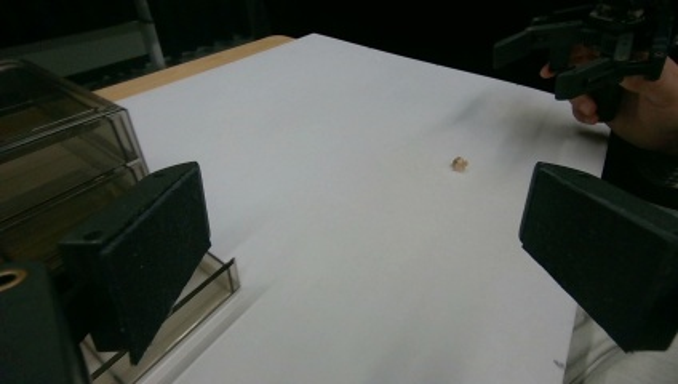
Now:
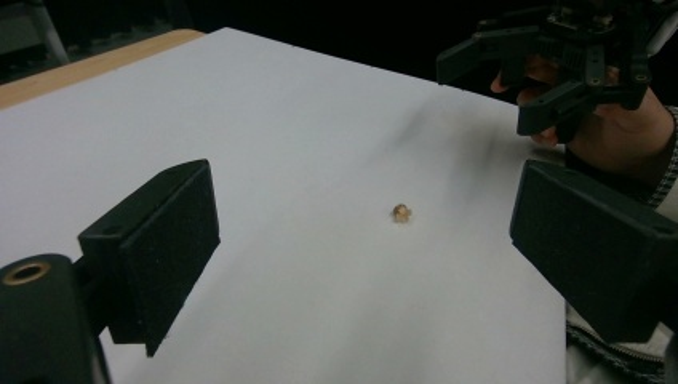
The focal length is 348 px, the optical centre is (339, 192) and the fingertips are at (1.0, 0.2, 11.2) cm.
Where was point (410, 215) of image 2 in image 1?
[466, 165]
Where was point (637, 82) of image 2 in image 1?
[656, 57]
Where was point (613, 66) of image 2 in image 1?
[645, 52]
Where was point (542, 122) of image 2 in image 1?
[574, 88]
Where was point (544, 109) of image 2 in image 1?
[576, 78]
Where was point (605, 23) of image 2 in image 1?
[636, 15]
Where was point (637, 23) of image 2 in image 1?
[662, 14]
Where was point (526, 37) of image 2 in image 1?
[571, 29]
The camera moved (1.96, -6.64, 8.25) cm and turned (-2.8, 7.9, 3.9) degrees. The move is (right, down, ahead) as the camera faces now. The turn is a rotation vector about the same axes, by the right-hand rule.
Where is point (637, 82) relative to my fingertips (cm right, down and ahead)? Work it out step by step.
In image 1: (656, 57)
Lens distortion: small
Without the rotation = (656, 57) rotated by (2.8, -7.9, -3.9) degrees = (574, 34)
Disparity in x = 574 - 637 = -63 px
Pixels from centre = 574 - 339 = 235 px
Depth = (focal length * move right - pixels from centre * move ahead) / disparity = (348 * 1.96 - 235 * 8.25) / (-63) = (682.08 - 1938.75) / (-63) = -1256.67 / (-63) = 19.9 cm
Right of the camera: about 17.2 cm
Down from the camera: about -6.4 cm
From the fingertips = (right, down, depth) - fingertips = (17.2, -6.4, 19.9) - (1.0, 0.2, 11.2) = (16.2, -6.6, 8.7) cm
Between the fingers? no
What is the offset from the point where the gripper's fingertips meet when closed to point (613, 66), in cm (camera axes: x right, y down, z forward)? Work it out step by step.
In image 1: (645, 52)
Lens distortion: small
Without the rotation = (645, 52) rotated by (2.8, -7.9, -3.9) degrees = (564, 30)
Disparity in x = 564 - 613 = -49 px
Pixels from centre = 564 - 339 = 225 px
Depth = (focal length * move right - pixels from centre * move ahead) / disparity = (348 * 1.96 - 225 * 8.25) / (-49) = (682.08 - 1856.25) / (-49) = -1174.17 / (-49) = 24.0 cm
Right of the camera: about 19.1 cm
Down from the camera: about -8.8 cm
From the fingertips = (right, down, depth) - fingertips = (19.1, -8.8, 24.0) - (1.0, 0.2, 11.2) = (18.1, -9.0, 12.8) cm
Between the fingers? no
